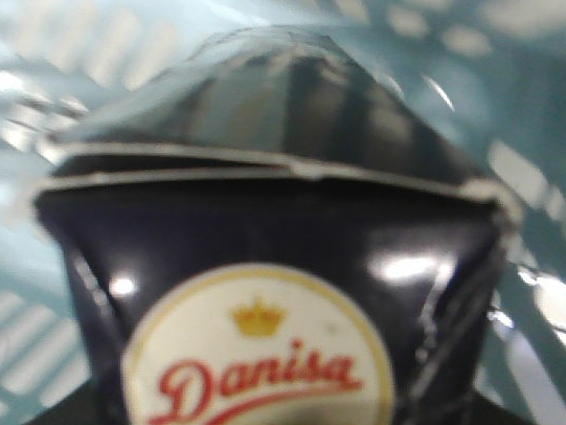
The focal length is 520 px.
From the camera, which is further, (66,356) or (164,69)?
(66,356)

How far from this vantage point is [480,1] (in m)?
0.14

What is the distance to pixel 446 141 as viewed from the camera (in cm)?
7.2

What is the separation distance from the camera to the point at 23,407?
0.22 meters

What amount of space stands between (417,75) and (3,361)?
0.705 ft

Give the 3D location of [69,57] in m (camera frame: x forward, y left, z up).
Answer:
(0.215, 0.091, 0.066)

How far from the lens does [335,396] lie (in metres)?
0.06

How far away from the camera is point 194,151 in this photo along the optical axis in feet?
0.20

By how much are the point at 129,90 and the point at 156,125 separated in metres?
0.16

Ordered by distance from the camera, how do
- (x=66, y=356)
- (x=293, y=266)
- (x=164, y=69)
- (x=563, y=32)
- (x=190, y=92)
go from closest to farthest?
(x=293, y=266)
(x=190, y=92)
(x=563, y=32)
(x=164, y=69)
(x=66, y=356)

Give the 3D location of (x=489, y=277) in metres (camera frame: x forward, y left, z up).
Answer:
(0.060, -0.023, -0.007)

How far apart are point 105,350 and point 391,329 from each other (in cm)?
3.4

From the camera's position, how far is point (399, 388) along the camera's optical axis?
0.207 feet

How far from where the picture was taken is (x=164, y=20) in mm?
201

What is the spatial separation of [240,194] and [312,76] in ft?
0.13

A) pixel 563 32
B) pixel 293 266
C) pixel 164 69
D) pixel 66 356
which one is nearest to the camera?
pixel 293 266

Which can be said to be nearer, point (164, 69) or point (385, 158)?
point (385, 158)

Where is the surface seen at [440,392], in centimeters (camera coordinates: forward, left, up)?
(6.6, -2.0, -2.2)

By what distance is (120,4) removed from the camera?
0.662 ft

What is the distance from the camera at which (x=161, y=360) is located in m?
0.06

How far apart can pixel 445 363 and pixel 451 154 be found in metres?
0.03

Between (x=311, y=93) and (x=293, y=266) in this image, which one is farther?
(x=311, y=93)

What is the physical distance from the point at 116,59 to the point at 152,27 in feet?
0.07
